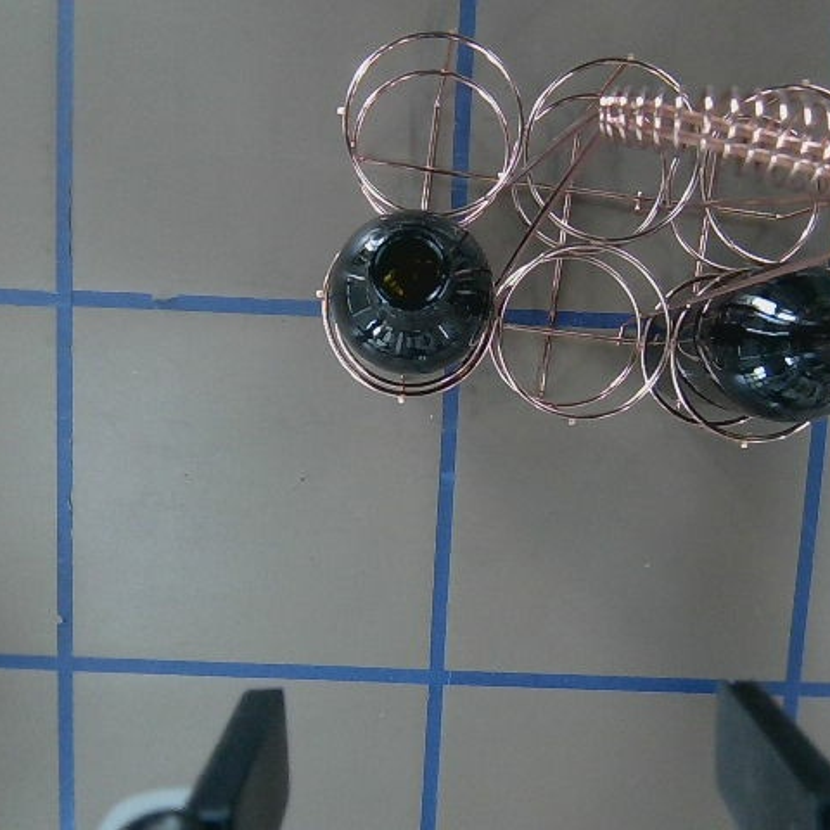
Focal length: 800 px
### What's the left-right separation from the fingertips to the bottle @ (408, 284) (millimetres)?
left by 21 millimetres

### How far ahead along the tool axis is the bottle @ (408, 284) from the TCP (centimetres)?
9.9 centimetres

